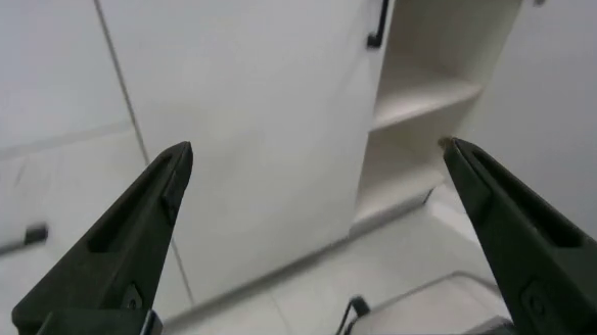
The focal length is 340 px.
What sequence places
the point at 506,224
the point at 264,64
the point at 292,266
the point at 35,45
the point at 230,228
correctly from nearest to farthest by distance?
the point at 506,224 < the point at 35,45 < the point at 264,64 < the point at 230,228 < the point at 292,266

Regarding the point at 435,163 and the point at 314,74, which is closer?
the point at 314,74

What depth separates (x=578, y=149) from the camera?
0.693 meters

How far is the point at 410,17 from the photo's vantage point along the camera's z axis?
88.6 centimetres

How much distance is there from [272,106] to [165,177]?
391 mm

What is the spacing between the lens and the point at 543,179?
2.508ft

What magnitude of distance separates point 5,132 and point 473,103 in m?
0.891

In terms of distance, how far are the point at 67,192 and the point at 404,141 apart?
2.900ft

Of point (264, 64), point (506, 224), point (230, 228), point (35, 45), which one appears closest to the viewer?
point (506, 224)

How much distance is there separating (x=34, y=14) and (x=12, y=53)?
0.140 ft

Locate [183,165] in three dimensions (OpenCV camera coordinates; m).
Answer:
(-0.042, 0.000, 0.120)

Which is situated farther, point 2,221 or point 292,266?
point 292,266

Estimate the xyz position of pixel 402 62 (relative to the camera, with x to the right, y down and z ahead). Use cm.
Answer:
(27.8, -28.2, 90.7)

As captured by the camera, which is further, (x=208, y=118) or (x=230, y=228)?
(x=230, y=228)

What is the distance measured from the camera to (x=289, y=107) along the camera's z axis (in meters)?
0.505

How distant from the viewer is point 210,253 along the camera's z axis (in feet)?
1.942

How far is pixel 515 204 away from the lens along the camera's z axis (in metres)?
0.097

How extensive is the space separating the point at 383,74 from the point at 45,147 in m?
0.714

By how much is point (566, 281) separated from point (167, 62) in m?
0.397

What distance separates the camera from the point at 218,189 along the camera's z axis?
0.520 m

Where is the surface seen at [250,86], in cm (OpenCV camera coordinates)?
(-6.5, -10.9, 45.0)

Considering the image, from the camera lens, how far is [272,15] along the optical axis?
411 millimetres

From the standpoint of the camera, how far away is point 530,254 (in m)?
0.086
